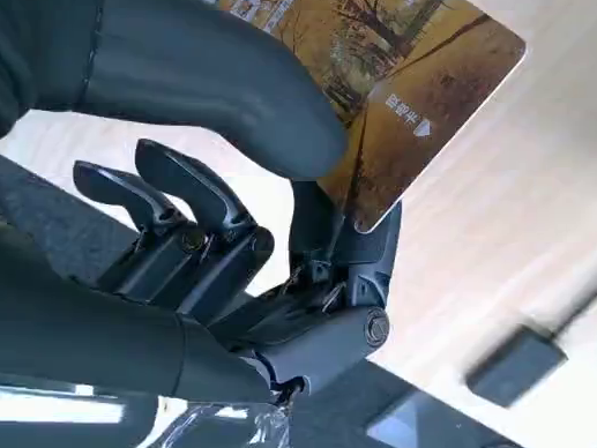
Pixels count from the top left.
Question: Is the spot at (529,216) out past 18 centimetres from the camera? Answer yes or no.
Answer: Yes

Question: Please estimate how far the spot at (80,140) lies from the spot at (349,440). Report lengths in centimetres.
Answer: About 169.3 centimetres, straight-line.

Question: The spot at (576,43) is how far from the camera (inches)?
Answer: Depth: 10.5 inches.

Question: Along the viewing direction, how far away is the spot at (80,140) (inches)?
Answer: Around 10.2 inches.

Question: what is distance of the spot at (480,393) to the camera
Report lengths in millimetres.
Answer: I'd estimate 404 millimetres.

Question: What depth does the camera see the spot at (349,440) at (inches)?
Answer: Close to 68.0 inches.

